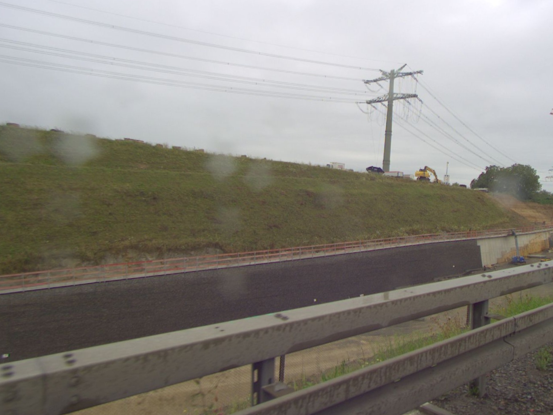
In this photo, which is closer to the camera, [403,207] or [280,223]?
[280,223]

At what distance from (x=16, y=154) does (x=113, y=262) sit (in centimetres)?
2142

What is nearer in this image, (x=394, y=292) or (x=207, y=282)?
(x=207, y=282)

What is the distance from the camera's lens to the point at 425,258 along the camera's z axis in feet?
211

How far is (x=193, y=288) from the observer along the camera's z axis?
42893 mm

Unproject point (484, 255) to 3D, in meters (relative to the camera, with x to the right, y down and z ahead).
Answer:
(39.21, 8.65, 76.26)

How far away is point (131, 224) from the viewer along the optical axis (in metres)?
47.2

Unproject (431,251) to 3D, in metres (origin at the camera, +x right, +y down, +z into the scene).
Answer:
(24.77, 6.69, 65.51)

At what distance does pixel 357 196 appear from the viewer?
71868mm

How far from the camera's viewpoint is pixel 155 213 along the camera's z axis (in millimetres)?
49880

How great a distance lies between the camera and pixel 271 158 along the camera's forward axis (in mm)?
76874

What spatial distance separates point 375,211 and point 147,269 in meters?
39.5

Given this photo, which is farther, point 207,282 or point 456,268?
point 456,268

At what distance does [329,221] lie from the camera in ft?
202

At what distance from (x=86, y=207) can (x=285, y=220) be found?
78.7 feet

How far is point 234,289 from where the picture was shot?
1780 inches

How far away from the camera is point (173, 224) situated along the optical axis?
49559 millimetres

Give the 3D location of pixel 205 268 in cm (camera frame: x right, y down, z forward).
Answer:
(-705, 597, 4362)

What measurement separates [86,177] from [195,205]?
12550 millimetres

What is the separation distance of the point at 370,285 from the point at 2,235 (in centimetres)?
4123

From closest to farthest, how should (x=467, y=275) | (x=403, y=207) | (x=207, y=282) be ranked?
(x=207, y=282) → (x=467, y=275) → (x=403, y=207)

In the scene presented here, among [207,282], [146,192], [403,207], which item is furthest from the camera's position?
[403,207]

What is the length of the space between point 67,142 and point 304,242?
3369 cm
